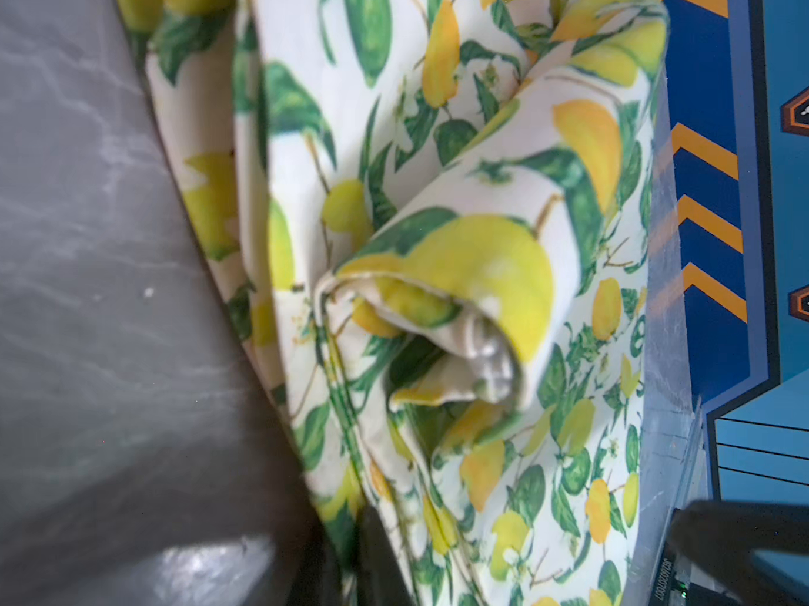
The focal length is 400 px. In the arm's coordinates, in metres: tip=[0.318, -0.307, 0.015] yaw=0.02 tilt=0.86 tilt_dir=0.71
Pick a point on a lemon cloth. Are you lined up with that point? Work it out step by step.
Lemon cloth: at (405, 121)
Going straight down, the gripper lands at: (325, 521)
Error right in the image: about 0.003 m
Error up in the image: about 0.088 m
Image right, in the arm's axes = (cos(yaw), sin(yaw)) = (cos(0.02), sin(0.02)) = (1.000, 0.020)
Image up, in the arm's axes = (-sin(yaw), cos(yaw)) = (-0.020, 1.000)
Move = error right * image right + error up * image up = 0.003 * (1.000, 0.020) + 0.088 * (-0.020, 1.000) = (0.001, 0.088) m
Target = tip + move = (0.318, -0.307) + (0.001, 0.088) = (0.319, -0.219) m
Length of the move = sqrt(0.001^2 + 0.088^2) = 0.088 m
Lined up (within 0.02 m)? 0.088 >= 0.02, so no
